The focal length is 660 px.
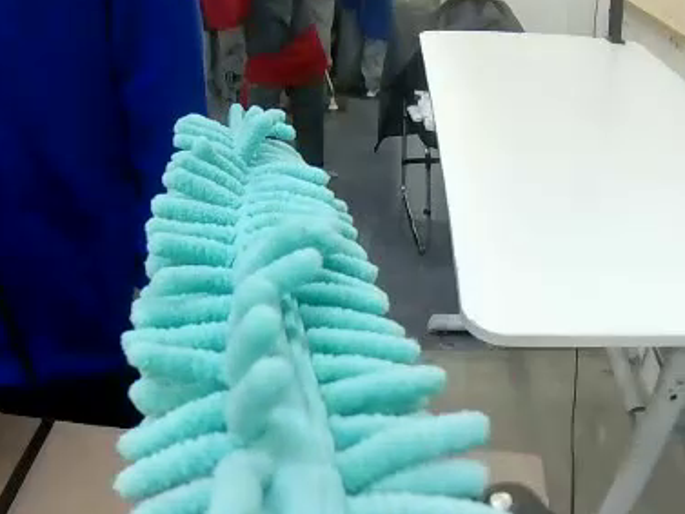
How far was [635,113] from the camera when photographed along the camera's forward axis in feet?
3.62

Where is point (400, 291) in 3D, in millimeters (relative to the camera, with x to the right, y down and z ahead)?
(191, 112, 2133)

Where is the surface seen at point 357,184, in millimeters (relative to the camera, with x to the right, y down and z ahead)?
(65, -308, 2770)

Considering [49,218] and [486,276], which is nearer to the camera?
[49,218]

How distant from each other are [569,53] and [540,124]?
48.5cm

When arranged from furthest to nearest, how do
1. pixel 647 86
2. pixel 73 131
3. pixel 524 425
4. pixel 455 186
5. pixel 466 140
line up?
1. pixel 524 425
2. pixel 647 86
3. pixel 466 140
4. pixel 455 186
5. pixel 73 131

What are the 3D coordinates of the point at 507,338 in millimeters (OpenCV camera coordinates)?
(156, 76, 598)

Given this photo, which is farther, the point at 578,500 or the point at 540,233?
the point at 578,500

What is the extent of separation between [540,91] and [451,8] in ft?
4.01

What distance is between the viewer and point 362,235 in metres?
2.43

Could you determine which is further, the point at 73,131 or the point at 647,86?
the point at 647,86

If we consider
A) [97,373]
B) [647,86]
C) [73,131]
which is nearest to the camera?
[73,131]

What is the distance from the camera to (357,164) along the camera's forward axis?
295.6cm

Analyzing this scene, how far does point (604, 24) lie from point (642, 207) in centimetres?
248.6

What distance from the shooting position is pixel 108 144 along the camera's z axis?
598 millimetres

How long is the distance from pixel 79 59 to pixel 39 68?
37 mm

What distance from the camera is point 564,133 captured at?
3.329ft

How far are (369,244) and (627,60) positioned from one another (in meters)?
1.21

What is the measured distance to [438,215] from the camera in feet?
8.32

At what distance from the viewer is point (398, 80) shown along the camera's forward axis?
2.46 meters

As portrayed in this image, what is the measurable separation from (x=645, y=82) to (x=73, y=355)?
120.8 cm

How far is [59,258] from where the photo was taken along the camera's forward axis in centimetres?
62.6

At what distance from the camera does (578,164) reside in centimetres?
91.1
